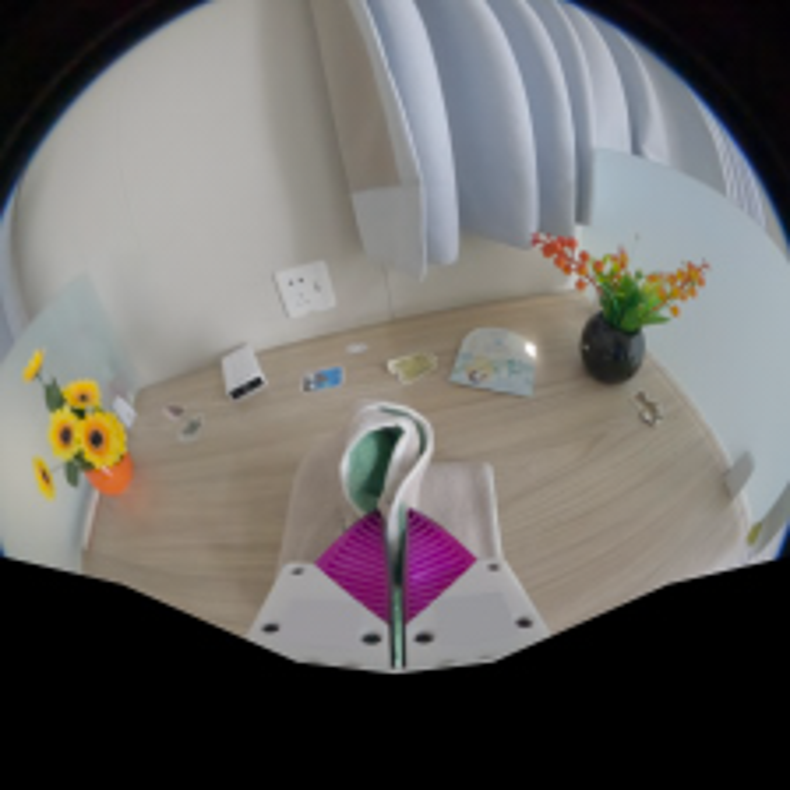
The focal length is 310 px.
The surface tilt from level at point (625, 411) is 0°.
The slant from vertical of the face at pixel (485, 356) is 89°.
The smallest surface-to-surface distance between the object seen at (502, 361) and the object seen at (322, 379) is 0.158 m.
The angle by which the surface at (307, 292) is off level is 90°.
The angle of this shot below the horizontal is 44°.
